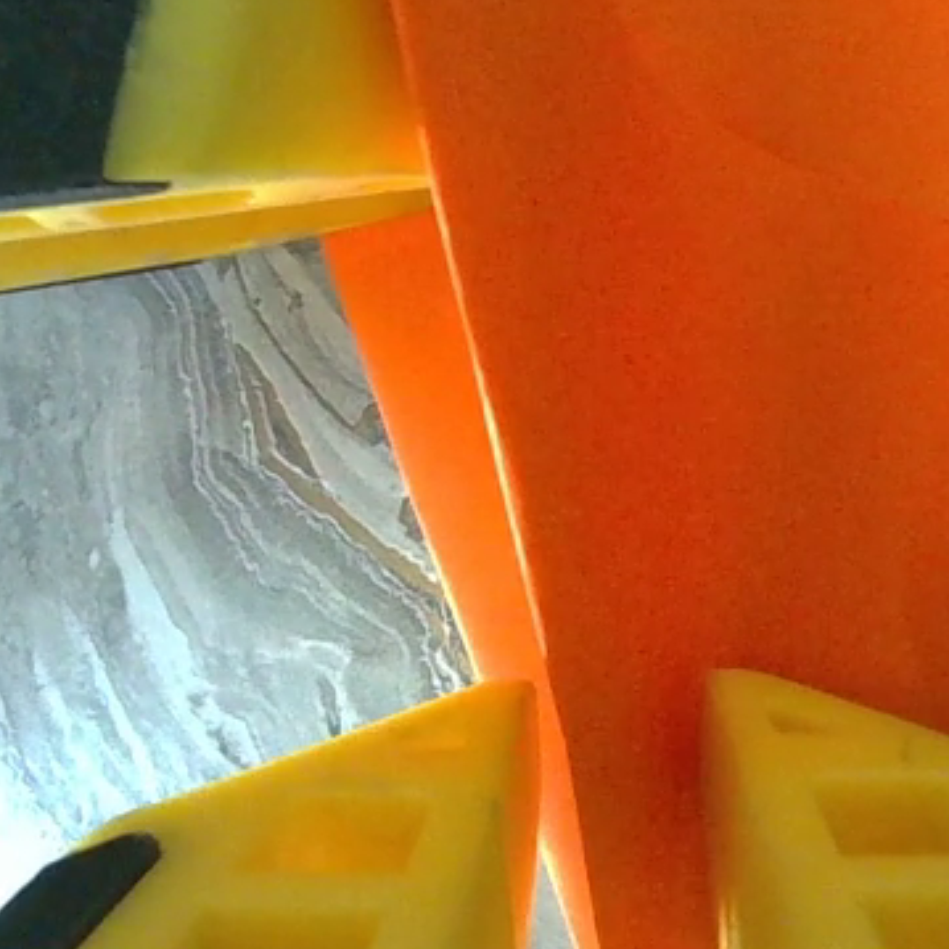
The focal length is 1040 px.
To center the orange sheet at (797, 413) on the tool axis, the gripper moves 1.5 centimeters right and 2.7 centimeters up.
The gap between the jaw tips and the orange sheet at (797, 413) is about 3.2 centimeters.
